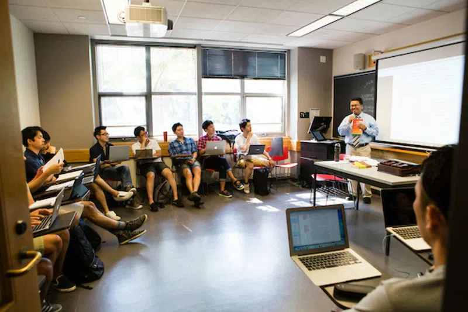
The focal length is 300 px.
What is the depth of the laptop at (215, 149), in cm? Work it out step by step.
Edge pixels: (205, 148), (226, 147)
Physical span ~ 37.2 cm
Span in pixels = sqrt((226 - 205)**2 + (148 - 147)**2) = 21 px
Depth = focal length * physical span / span in pixels = 300 * 37.2 / 21 = 531.4 cm
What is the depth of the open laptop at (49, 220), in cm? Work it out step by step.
Edge pixels: (63, 188), (33, 234)
Physical span ~ 34.9 cm
Span in pixels = sqrt((63 - 33)**2 + (234 - 188)**2) = 55 px
Depth = focal length * physical span / span in pixels = 300 * 34.9 / 55 = 190.4 cm
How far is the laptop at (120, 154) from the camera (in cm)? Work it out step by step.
Edge pixels: (108, 153), (129, 153)
Physical span ~ 33.4 cm
Span in pixels = 129 - 108 = 21 px
Depth = focal length * physical span / span in pixels = 300 * 33.4 / 21 = 477.1 cm
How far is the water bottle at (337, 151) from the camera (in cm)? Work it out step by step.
Edge pixels: (337, 142), (337, 161)
Physical span ~ 27.6 cm
Span in pixels = 161 - 142 = 19 px
Depth = focal length * physical span / span in pixels = 300 * 27.6 / 19 = 435.8 cm
